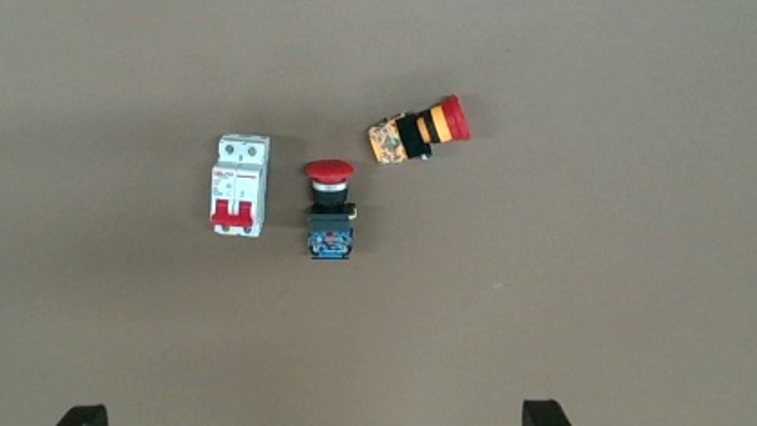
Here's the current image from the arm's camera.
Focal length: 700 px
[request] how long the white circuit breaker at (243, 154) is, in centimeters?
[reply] Probably 7.7 cm.
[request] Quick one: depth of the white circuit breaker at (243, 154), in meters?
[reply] About 0.544 m from the camera.
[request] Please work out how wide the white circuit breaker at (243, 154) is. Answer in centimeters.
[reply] The white circuit breaker at (243, 154): about 3.9 cm.
